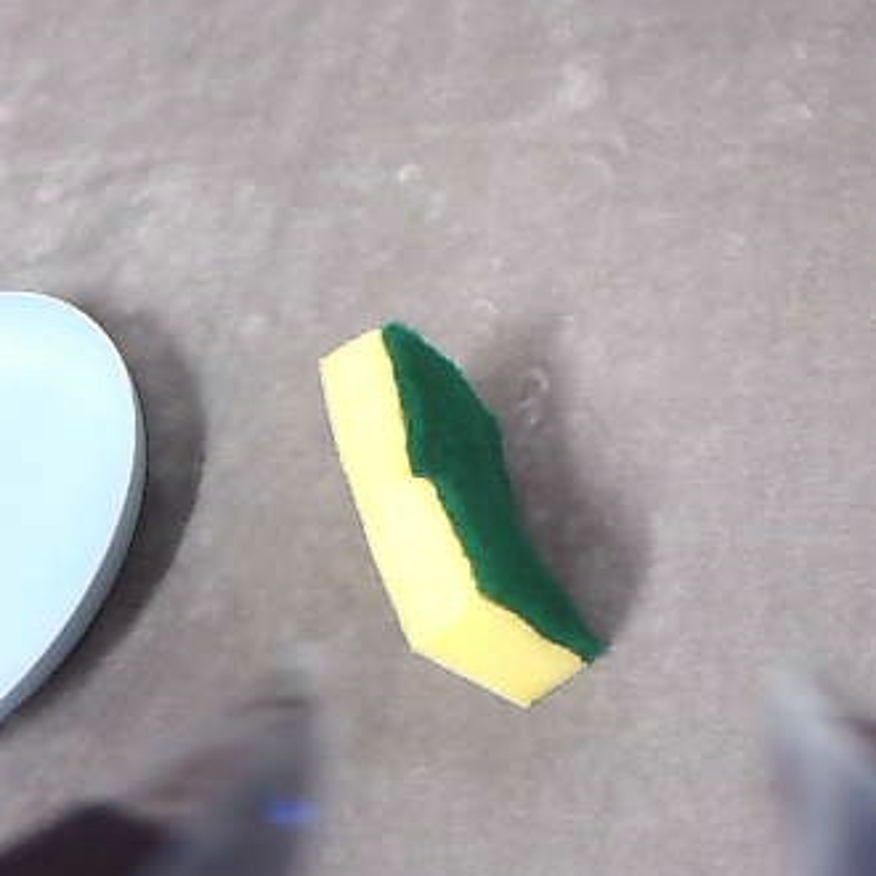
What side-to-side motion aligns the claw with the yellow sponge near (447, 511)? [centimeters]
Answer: 3 cm left
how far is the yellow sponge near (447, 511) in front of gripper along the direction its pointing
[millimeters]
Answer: 176 mm
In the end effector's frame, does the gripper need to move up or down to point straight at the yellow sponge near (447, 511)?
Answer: down
